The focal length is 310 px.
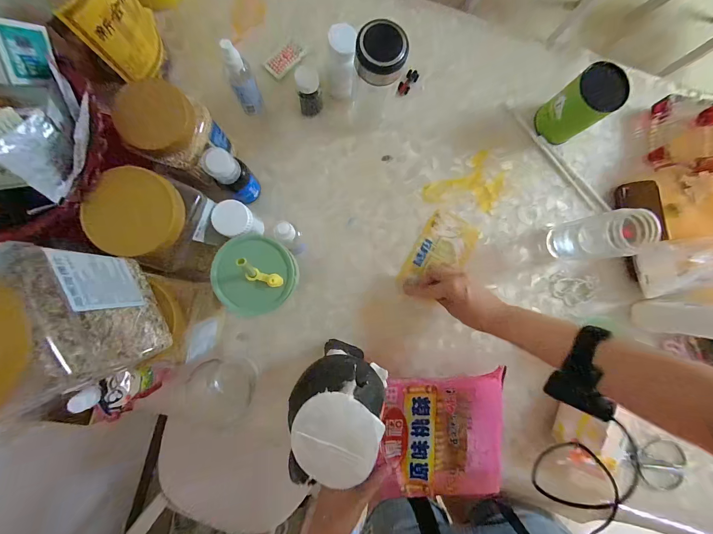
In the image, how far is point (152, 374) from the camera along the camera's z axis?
1.411 ft

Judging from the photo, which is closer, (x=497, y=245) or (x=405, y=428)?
(x=405, y=428)

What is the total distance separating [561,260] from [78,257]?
631mm

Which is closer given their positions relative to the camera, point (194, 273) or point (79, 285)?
point (79, 285)

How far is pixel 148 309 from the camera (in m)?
0.307

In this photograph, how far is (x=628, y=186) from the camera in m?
0.528

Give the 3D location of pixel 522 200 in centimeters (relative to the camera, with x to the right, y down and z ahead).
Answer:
(28.6, -11.4, 52.7)

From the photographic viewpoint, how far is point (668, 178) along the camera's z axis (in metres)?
0.537

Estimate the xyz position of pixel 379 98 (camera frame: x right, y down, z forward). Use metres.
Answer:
(0.038, -0.284, 0.514)

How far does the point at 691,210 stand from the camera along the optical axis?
0.530 metres

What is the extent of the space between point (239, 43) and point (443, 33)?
0.355 meters

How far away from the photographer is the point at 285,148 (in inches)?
20.64

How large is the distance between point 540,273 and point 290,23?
2.007 ft

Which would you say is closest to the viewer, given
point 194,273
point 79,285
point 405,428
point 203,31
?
point 79,285

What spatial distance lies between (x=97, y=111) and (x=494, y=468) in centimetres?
67.8

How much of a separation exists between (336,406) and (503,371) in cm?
31.8

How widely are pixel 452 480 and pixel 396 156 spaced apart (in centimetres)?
50.9

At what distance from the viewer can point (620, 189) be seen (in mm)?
533

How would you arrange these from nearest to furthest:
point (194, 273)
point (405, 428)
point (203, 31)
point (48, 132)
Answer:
point (48, 132) < point (194, 273) < point (405, 428) < point (203, 31)

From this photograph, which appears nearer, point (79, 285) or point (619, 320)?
point (79, 285)

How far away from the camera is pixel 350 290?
1.711ft

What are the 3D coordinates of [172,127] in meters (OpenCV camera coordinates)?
(-0.214, -0.163, 0.355)

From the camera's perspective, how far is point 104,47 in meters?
0.379
